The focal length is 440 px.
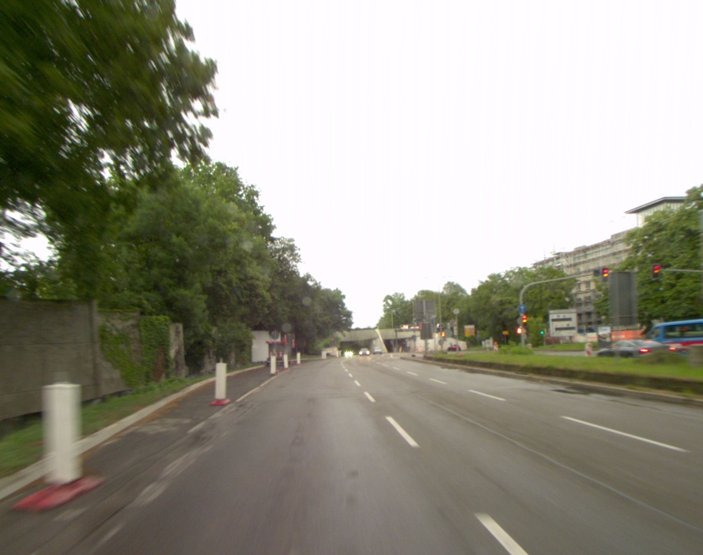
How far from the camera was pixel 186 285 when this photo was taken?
30.0 meters

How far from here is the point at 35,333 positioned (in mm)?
13680

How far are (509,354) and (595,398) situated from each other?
18981 millimetres

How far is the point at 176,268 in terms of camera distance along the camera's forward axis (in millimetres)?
30889

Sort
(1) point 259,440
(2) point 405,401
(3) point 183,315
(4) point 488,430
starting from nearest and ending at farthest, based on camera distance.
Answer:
1. (1) point 259,440
2. (4) point 488,430
3. (2) point 405,401
4. (3) point 183,315

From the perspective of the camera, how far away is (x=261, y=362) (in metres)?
47.0

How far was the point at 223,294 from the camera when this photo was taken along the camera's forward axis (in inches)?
1495

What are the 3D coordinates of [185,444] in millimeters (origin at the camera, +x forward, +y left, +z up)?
(7709, 3115, -3091)

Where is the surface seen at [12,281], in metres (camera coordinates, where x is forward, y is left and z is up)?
(21.70, 17.23, -0.20)

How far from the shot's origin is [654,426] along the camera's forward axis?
29.0ft

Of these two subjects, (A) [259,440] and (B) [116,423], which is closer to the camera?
(A) [259,440]

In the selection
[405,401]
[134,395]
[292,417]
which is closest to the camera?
[292,417]

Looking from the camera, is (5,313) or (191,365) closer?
(5,313)

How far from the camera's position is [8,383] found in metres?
12.5

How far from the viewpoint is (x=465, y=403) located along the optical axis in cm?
1287

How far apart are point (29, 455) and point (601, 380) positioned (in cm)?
1564

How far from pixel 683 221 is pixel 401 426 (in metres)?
56.7

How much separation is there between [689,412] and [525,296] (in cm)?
7183

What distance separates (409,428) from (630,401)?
7359 millimetres

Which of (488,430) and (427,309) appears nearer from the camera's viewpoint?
(488,430)

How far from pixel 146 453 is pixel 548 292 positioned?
258 ft

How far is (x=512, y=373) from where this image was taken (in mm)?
21614

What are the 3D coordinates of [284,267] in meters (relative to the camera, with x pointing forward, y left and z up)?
(61.67, 9.44, 1.18)
